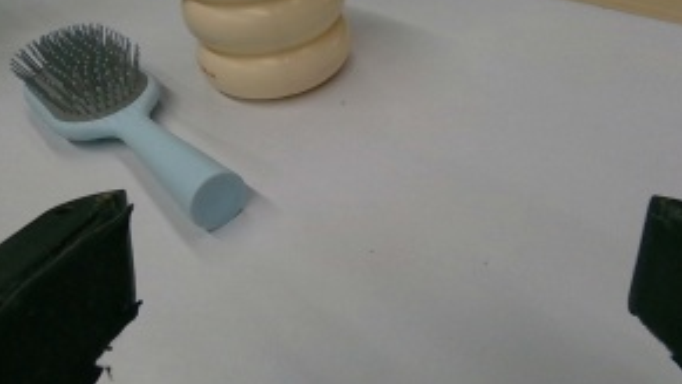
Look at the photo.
Quick check: the brush handle wider than 4 centimetres?
nope
The hairbrush or the brush handle, which one's closer?
the brush handle
Can you estimate how far the brush handle at 207,188 is from the hairbrush at 90,92?
roughly 13.0 centimetres
